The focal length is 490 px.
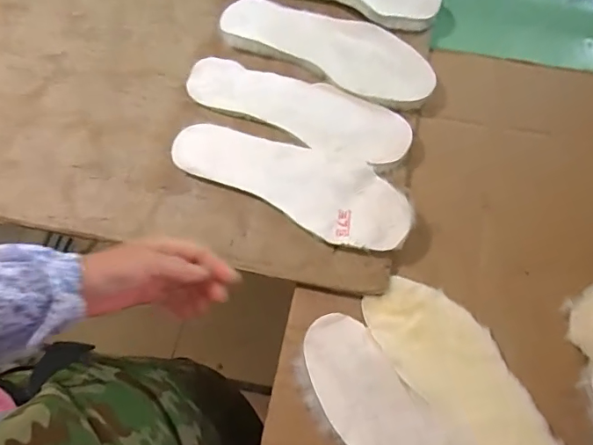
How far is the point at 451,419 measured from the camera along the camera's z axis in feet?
1.42

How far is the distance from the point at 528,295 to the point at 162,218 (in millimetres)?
401

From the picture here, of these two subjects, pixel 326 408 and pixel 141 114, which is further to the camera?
pixel 141 114

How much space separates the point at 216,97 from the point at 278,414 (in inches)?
14.19

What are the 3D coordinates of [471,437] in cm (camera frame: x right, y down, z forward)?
(15.6, 19.1, 42.4)

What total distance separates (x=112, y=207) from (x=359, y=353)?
1.026ft

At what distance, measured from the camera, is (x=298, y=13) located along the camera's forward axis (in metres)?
0.62

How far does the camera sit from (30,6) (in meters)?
0.67

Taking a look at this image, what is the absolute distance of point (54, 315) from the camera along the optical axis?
384 mm

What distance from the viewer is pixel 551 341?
1.532 feet

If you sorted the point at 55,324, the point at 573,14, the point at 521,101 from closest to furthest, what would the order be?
the point at 55,324
the point at 521,101
the point at 573,14

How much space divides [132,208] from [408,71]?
356mm

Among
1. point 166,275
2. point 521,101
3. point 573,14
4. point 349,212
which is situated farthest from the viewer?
point 573,14

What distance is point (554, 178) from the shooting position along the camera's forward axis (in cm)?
54.3

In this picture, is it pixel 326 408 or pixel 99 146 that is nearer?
pixel 326 408

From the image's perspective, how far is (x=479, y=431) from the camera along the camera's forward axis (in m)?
0.42

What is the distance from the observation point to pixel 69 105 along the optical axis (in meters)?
0.62

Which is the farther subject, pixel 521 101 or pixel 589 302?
pixel 521 101

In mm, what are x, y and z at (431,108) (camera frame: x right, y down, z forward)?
(163, -137, 576)

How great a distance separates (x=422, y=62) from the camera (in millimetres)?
575

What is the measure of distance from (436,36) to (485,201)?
232 millimetres

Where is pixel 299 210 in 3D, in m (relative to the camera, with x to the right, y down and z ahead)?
(0.003, -0.013, 0.522)

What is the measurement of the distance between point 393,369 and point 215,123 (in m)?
0.34
